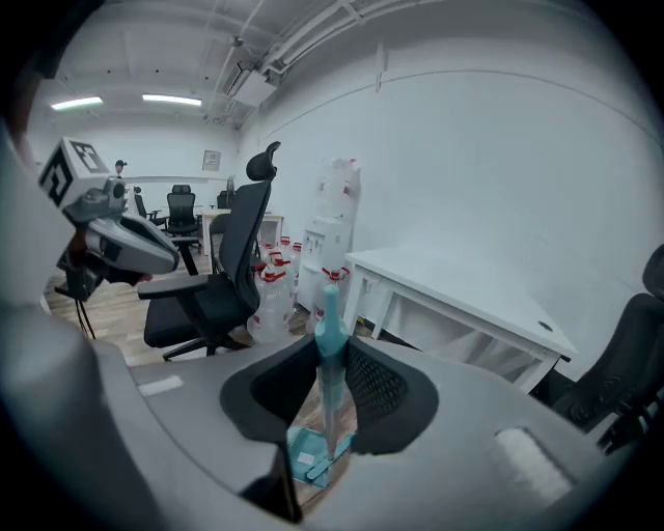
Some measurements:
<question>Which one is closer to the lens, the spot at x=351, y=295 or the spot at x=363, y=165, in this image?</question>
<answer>The spot at x=351, y=295.</answer>
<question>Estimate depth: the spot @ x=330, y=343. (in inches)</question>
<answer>3.9 in.</answer>
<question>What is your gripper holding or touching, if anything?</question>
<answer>A teal handle</answer>
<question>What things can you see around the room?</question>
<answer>I can see black office chairs, white desks, large water bottles, a water dispenser, ceiling lights and a teal tool with a long handle.</answer>
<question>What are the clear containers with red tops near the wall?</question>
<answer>They are large plastic water bottles.</answer>
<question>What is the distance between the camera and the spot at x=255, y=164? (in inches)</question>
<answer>28.1 in.</answer>
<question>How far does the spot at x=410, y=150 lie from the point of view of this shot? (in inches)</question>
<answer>33.6 in.</answer>
